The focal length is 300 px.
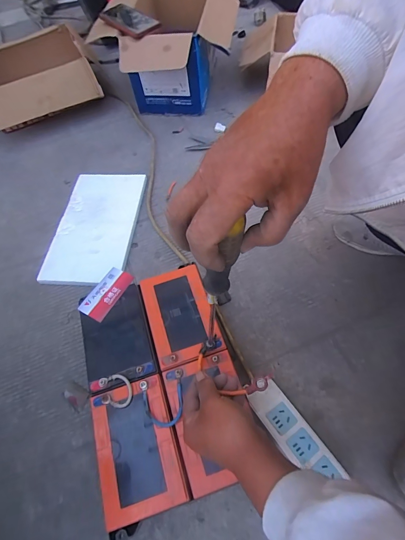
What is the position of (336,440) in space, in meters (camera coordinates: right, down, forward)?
(0.207, 0.263, 0.461)

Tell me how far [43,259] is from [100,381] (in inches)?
14.69

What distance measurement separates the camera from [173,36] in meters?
0.713

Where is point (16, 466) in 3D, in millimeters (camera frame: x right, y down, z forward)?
(-293, 310, 471)

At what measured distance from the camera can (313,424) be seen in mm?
475

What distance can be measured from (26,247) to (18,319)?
0.583ft

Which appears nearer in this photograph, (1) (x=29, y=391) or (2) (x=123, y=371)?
(2) (x=123, y=371)

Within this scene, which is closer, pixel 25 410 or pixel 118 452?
pixel 118 452

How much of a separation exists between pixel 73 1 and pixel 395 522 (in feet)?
6.469

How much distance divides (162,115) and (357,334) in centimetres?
80.9

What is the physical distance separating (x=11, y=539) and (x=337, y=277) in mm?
679

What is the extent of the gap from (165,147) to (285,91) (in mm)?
685

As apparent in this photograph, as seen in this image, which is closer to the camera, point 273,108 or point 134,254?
point 273,108

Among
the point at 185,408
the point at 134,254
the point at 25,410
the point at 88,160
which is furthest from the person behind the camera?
the point at 88,160

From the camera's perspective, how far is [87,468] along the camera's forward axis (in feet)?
1.529

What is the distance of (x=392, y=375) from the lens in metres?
0.505

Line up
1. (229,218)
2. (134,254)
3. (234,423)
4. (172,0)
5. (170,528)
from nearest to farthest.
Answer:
1. (229,218)
2. (234,423)
3. (170,528)
4. (134,254)
5. (172,0)

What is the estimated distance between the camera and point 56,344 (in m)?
0.572

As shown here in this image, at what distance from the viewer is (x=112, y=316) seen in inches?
18.88

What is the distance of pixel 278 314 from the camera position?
56.9 cm

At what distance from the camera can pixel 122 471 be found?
1.232ft

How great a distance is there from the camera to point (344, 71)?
7.83 inches

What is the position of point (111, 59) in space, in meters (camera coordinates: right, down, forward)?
(-0.334, -0.774, 1.097)
